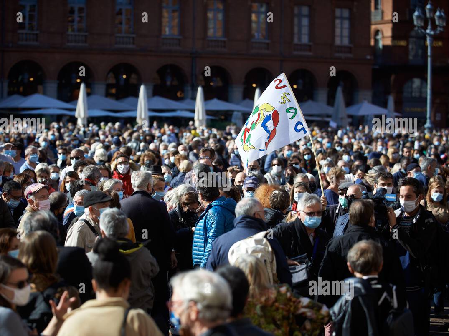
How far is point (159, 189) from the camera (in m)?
9.38
